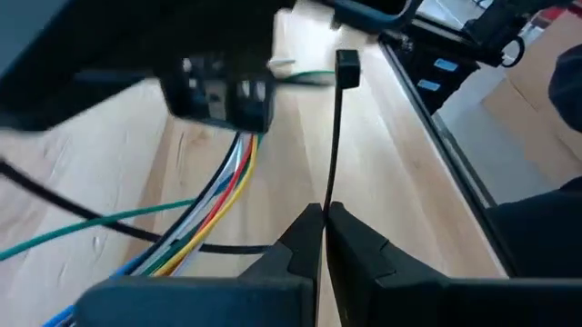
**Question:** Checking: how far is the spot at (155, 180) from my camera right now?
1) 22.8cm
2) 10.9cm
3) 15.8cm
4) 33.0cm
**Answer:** 3)

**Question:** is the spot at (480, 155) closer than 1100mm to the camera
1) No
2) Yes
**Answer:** 1)

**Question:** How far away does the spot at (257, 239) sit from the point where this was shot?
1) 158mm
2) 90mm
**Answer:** 1)

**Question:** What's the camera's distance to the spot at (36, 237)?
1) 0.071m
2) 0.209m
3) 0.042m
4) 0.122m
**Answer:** 4)

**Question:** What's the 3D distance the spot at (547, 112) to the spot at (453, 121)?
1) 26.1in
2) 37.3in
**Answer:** 1)

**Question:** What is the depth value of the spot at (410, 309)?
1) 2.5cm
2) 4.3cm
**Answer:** 2)

